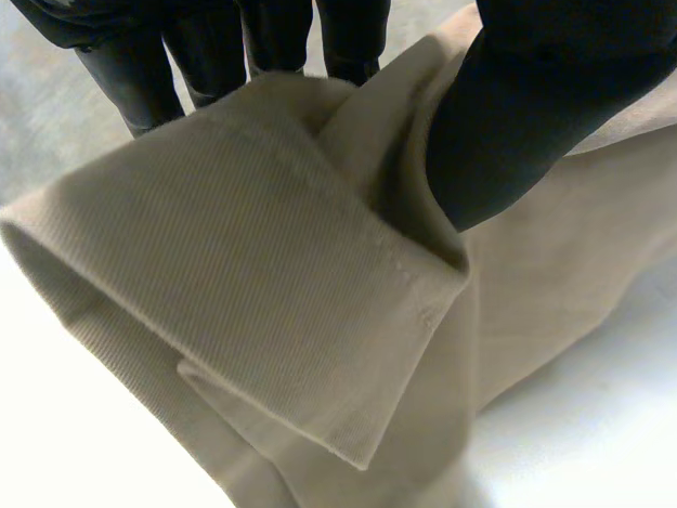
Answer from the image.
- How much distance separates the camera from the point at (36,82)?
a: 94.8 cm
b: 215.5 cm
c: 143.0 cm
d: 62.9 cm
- d
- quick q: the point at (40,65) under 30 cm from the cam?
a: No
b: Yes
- a
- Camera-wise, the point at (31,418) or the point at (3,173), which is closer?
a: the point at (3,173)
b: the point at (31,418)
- b
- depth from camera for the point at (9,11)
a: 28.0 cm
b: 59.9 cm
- b
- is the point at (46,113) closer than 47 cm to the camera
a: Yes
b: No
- b
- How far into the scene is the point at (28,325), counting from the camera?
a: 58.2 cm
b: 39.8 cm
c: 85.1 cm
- a
